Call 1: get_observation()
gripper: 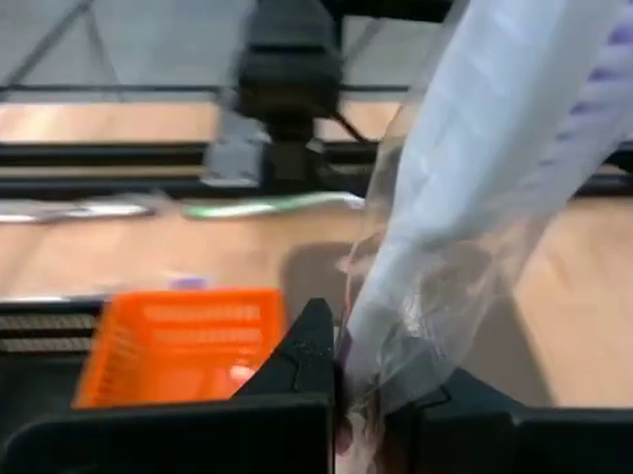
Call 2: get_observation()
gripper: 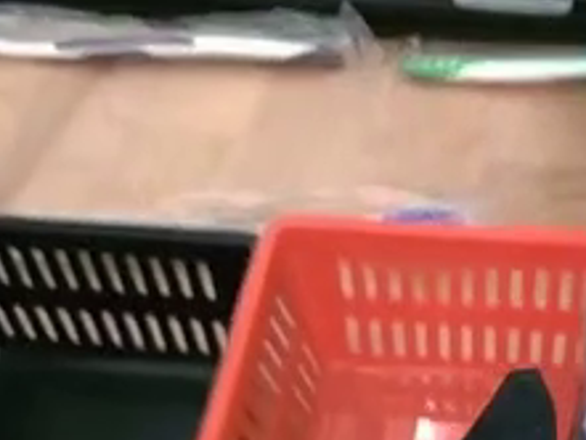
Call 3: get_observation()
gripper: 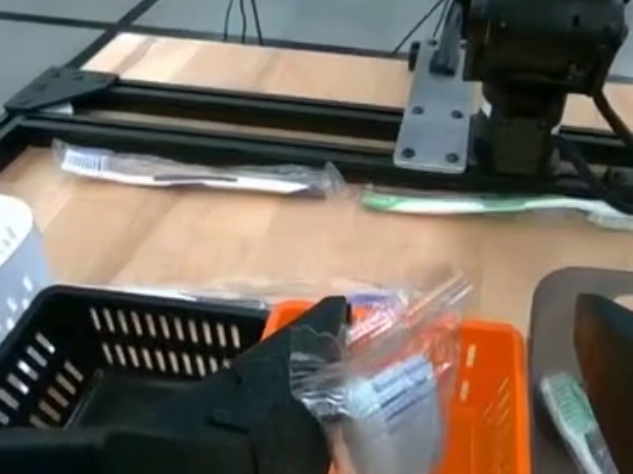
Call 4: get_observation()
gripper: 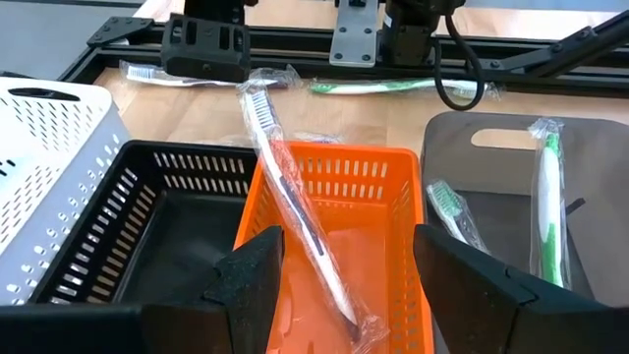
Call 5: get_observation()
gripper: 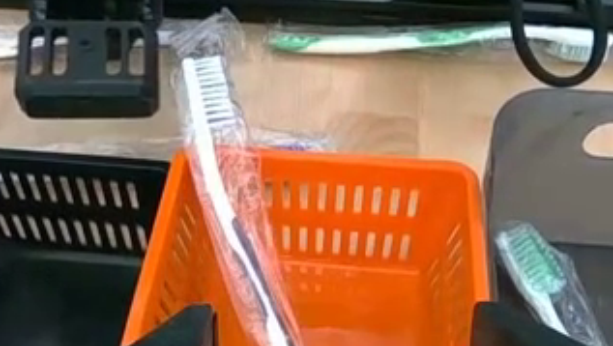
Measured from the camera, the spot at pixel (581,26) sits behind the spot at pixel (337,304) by 9.7 cm.
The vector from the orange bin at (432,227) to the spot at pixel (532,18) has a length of 17.2 cm.
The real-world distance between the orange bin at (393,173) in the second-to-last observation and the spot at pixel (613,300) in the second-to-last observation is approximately 16.8 cm.
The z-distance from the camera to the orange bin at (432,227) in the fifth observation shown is 24.5 cm.
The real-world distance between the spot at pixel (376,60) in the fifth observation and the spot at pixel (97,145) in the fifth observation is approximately 15.7 cm.
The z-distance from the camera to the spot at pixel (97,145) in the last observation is 31.4 cm.
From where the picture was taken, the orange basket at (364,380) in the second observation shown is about 26.7 cm away.
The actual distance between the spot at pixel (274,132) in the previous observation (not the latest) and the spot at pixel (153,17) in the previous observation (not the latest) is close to 36.8 cm.
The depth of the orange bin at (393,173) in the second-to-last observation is 23.8 cm.
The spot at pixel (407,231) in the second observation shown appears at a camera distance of 23.4 cm.
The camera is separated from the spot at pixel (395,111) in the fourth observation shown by 33.2 cm.
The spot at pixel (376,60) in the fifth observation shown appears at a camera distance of 35.3 cm.
